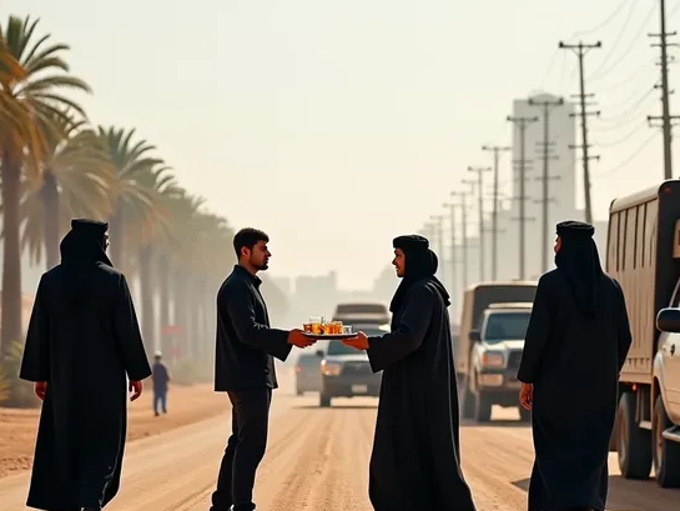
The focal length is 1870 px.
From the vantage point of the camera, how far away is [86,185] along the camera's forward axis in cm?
6414

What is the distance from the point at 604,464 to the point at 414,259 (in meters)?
2.01

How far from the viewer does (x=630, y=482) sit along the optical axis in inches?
795

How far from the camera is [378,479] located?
13.7 metres

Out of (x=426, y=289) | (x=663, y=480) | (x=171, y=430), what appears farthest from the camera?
(x=171, y=430)

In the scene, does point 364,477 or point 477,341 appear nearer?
point 364,477

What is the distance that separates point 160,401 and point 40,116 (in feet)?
28.3

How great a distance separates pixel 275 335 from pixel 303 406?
38.7m

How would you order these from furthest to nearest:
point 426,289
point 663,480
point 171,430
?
1. point 171,430
2. point 663,480
3. point 426,289

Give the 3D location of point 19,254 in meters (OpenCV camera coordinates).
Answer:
(-9.64, -0.04, 56.08)

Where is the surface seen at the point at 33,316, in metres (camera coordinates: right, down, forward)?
(-2.27, 0.45, 13.79)

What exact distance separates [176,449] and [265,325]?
1488 cm

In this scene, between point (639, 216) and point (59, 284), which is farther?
point (639, 216)

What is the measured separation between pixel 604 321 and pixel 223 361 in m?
2.82

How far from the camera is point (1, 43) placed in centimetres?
3997

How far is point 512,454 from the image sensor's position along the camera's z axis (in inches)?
1023

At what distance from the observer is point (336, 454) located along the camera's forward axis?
83.4 feet

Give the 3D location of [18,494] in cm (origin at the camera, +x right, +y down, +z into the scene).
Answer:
(-316, 234, 1828)

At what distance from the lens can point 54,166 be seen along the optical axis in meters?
63.1

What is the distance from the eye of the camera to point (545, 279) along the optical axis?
532 inches

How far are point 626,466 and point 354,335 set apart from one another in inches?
307

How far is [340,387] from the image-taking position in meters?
49.2

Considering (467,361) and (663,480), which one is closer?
(663,480)
